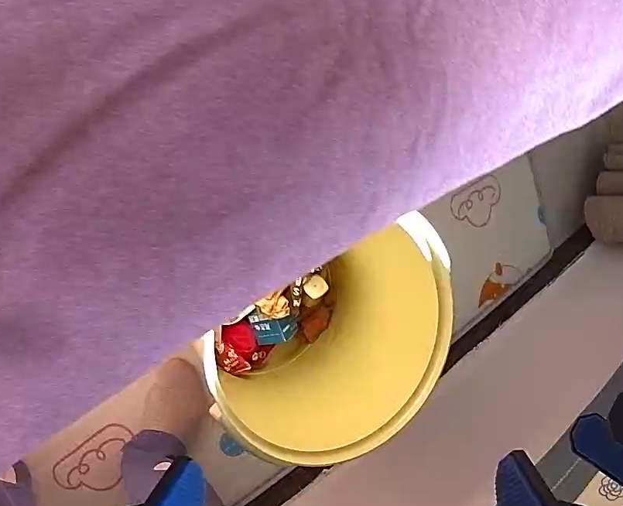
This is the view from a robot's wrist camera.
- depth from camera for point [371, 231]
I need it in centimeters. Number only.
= 20
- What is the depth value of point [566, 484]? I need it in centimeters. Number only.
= 46
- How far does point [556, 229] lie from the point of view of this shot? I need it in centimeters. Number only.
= 100
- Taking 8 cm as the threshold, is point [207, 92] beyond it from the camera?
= yes
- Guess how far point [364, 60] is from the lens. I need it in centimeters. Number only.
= 16
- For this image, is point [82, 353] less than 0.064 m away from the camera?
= no
